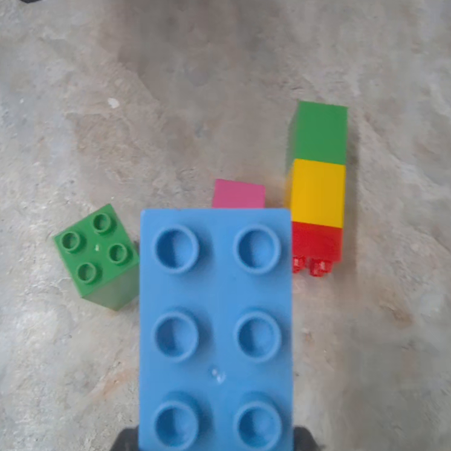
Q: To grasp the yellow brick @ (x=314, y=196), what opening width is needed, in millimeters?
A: It measures about 36 mm.
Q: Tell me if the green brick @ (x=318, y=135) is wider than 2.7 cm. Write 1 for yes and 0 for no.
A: 1
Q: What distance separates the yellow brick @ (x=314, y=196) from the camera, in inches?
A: Somewhere near 10.0 in.
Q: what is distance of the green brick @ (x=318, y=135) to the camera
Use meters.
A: That's 0.264 m.
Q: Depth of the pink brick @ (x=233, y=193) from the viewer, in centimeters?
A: 25.5 cm, roughly.
